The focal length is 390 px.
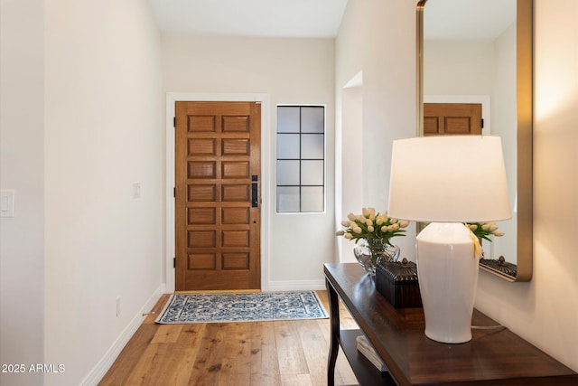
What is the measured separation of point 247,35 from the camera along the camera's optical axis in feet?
13.2

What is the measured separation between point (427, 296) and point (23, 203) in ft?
5.42

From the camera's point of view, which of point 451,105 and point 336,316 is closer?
point 451,105

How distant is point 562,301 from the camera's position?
1.06 meters

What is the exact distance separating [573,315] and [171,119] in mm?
3717

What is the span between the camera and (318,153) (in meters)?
4.15

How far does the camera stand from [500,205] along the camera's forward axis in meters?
1.04

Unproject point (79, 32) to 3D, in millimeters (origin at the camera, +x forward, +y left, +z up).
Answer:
(2061, 1108, 852)

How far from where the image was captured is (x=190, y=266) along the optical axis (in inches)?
160

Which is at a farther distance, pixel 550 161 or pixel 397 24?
pixel 397 24

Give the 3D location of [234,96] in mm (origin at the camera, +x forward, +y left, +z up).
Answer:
(4027, 566, 1001)

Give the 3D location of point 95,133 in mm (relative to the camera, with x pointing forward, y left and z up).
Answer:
(2275, 1134, 349)

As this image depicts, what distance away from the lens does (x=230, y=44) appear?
13.3 feet

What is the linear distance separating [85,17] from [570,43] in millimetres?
2242

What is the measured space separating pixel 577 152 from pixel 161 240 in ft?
12.0

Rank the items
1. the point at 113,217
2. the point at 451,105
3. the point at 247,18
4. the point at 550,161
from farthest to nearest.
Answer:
the point at 247,18
the point at 113,217
the point at 451,105
the point at 550,161

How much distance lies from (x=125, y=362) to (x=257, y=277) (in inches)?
69.5

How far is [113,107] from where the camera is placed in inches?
102

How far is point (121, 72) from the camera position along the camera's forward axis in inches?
109

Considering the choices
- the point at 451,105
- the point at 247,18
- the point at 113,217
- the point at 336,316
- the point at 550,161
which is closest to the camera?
the point at 550,161

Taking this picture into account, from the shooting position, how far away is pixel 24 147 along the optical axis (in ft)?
5.46

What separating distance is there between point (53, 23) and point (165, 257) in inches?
106

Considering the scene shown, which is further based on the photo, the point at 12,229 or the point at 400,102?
the point at 400,102
